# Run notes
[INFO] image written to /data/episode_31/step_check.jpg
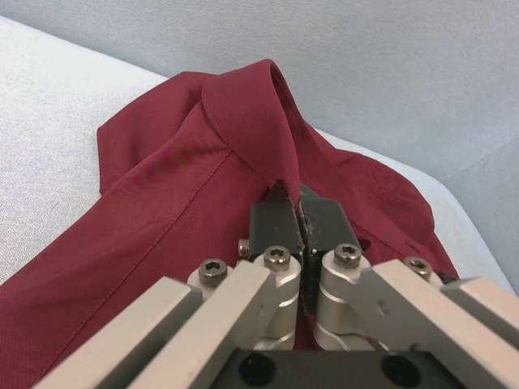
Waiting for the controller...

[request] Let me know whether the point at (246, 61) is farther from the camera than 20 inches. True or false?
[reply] False
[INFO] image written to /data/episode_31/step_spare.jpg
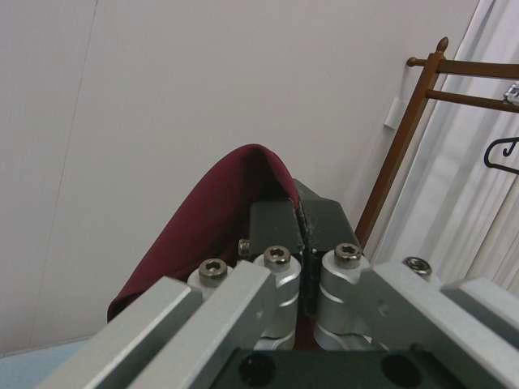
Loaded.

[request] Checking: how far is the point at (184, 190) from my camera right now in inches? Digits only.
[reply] 29.0
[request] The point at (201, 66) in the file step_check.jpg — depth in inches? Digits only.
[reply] 14.1
